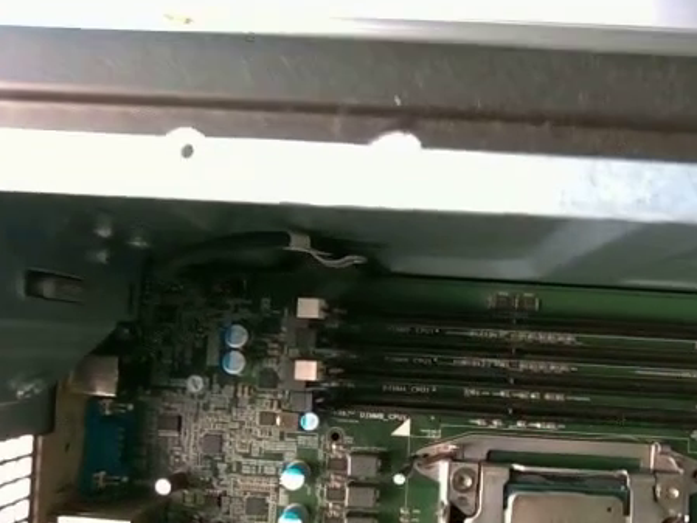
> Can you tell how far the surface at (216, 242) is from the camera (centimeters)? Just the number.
16.9
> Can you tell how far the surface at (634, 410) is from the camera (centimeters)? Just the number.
19.7
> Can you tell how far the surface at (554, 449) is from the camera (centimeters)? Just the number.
19.9
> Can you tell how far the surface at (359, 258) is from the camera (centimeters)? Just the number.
19.9
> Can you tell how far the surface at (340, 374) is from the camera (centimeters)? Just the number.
21.0
